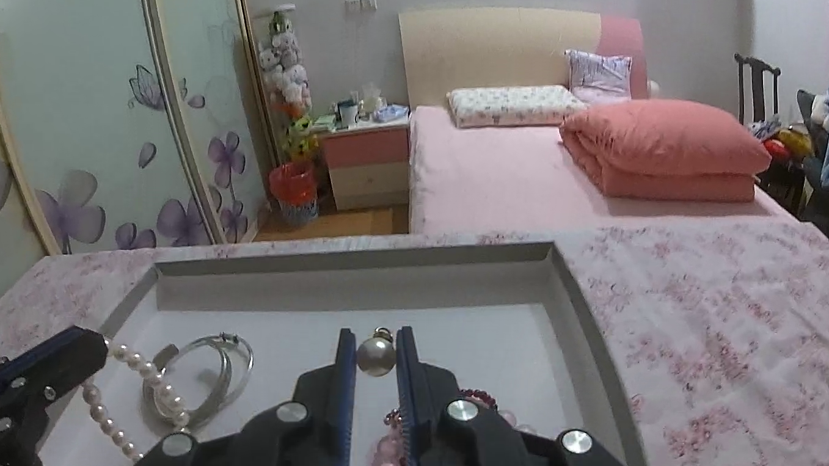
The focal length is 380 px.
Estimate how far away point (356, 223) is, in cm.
195.8
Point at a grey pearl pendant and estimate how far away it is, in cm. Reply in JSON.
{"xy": [376, 356], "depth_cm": 11.8}
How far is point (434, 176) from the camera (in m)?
1.227
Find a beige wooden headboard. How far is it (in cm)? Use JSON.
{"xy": [457, 47], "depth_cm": 181.3}
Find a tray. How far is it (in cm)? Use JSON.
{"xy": [501, 314], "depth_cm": 23.8}
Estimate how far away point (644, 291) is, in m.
0.230
